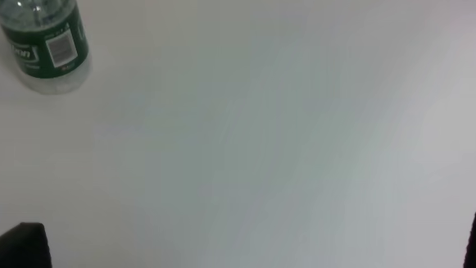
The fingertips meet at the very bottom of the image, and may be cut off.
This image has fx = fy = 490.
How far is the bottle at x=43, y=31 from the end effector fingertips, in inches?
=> About 12.1 inches
